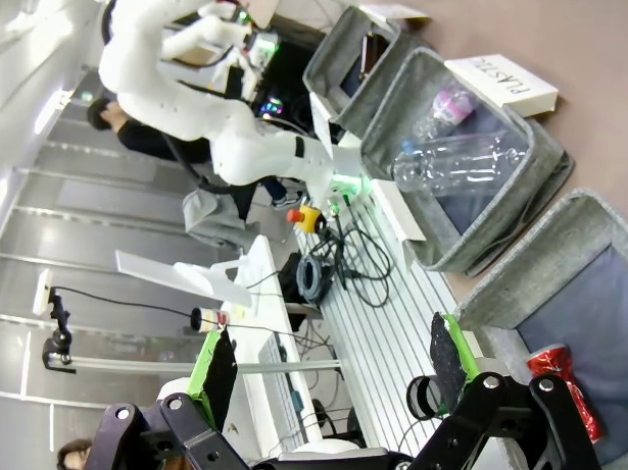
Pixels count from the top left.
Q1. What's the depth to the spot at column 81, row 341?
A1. Close to 230.6 centimeters.

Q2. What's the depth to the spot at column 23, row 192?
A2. Close to 267.4 centimeters.

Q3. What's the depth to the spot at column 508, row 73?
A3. Close to 40.4 centimeters.

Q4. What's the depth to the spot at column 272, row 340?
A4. Close to 106.8 centimeters.

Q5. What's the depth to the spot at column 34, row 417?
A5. Close to 175.9 centimeters.

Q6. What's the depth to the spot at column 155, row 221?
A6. Close to 337.5 centimeters.

